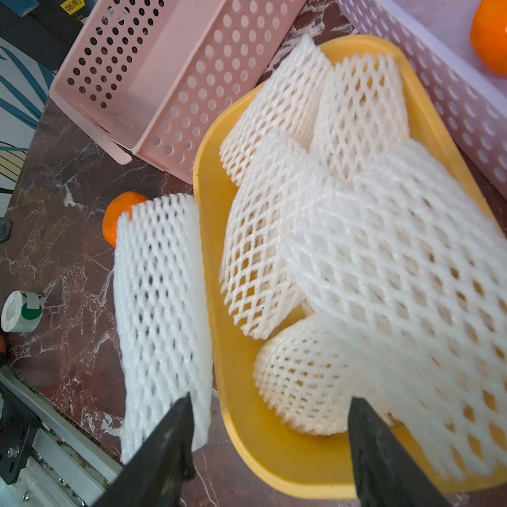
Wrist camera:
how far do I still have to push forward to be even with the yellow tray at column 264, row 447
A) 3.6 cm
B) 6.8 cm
A)
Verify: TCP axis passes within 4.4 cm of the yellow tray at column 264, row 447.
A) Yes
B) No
B)
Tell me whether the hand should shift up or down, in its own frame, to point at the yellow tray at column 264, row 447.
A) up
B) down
B)
